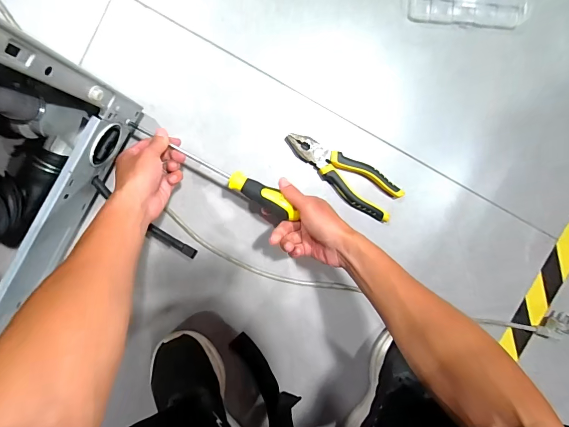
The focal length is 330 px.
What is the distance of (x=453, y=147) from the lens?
517mm

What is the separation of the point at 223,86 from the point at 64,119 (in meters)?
0.208

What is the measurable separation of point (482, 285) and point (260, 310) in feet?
1.188

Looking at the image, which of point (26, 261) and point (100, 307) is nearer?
point (100, 307)

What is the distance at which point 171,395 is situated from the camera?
0.467m

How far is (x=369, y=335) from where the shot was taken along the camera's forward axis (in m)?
0.529

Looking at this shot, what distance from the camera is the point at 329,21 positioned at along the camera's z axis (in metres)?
0.469

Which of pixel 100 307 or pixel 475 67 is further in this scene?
pixel 475 67

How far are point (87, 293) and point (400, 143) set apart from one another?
440 mm

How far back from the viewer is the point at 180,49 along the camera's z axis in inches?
18.56

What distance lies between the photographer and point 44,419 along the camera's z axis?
0.184m

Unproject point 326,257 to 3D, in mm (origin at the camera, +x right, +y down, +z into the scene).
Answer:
(52, 55, 405)

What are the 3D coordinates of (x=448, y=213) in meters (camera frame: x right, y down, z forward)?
(0.262, 0.001, 0.524)

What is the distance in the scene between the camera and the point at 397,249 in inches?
20.87

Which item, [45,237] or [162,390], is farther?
[162,390]

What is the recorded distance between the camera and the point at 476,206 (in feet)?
1.715

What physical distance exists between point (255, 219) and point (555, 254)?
49.5 centimetres

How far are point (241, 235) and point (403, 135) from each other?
0.942ft

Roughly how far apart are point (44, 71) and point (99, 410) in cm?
25.3

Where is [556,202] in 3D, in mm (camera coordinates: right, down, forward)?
(433, -18, 521)

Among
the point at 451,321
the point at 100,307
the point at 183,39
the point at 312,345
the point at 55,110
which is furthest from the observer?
the point at 312,345

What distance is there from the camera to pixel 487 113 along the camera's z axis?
50.4 cm

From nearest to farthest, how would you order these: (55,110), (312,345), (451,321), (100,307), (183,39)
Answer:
(100,307)
(451,321)
(55,110)
(183,39)
(312,345)
